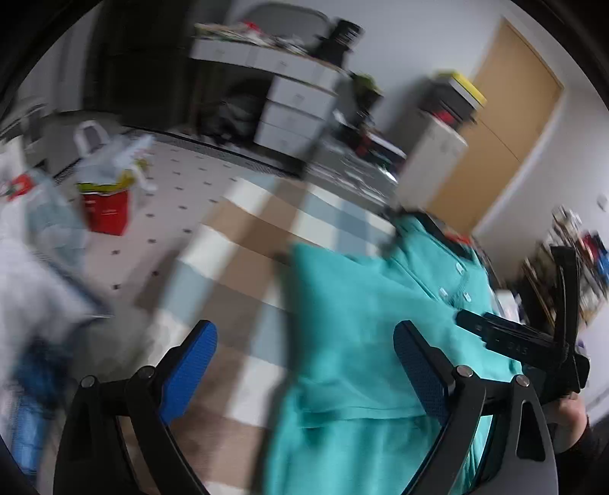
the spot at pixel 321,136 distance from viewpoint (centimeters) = 105.7
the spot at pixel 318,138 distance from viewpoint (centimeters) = 109.7
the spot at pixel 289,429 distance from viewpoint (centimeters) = 12.6
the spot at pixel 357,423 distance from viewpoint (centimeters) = 13.9
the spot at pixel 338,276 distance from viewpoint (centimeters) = 22.9
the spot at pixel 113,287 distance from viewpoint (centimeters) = 47.2
